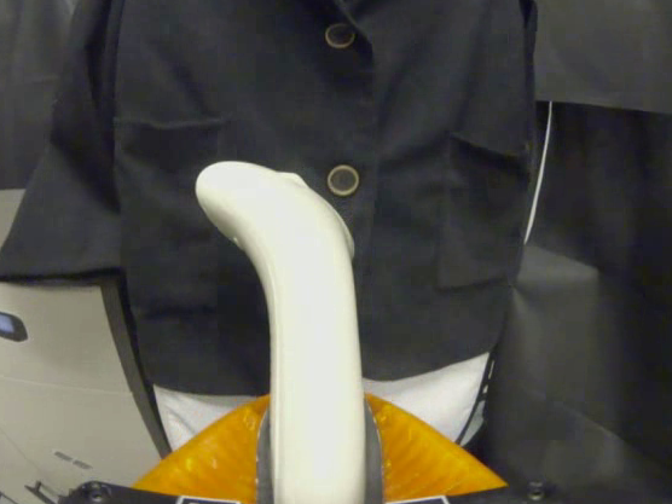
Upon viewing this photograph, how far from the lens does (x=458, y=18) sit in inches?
10.41

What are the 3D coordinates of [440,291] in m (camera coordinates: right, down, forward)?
(0.089, 0.039, 0.322)

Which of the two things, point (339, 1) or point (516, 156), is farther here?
point (516, 156)

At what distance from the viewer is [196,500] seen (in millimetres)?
66

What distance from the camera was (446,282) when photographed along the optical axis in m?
0.322

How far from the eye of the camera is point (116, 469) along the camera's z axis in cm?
36.6

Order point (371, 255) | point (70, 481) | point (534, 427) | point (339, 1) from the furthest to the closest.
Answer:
point (534, 427) → point (70, 481) → point (371, 255) → point (339, 1)

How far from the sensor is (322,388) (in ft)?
0.347

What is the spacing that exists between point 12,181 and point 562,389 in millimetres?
1343

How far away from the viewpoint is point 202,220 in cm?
25.5

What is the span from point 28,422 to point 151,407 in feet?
0.627

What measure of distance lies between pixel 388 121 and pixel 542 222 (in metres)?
0.780

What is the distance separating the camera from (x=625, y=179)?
0.636 m

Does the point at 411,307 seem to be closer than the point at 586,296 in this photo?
Yes

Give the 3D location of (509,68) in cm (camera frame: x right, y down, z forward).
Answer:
(15.8, -18.8, 28.8)

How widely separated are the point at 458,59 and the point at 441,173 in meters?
0.114

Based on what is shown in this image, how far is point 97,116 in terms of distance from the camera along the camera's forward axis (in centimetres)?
26.4

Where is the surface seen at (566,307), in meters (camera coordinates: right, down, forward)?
(0.554, 0.157, 0.811)

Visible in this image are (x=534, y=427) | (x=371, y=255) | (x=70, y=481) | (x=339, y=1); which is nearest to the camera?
(x=339, y=1)

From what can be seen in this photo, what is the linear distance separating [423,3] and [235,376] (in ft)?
1.250

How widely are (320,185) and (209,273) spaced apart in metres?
0.106

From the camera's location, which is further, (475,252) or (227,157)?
(475,252)

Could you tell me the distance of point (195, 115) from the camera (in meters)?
0.234
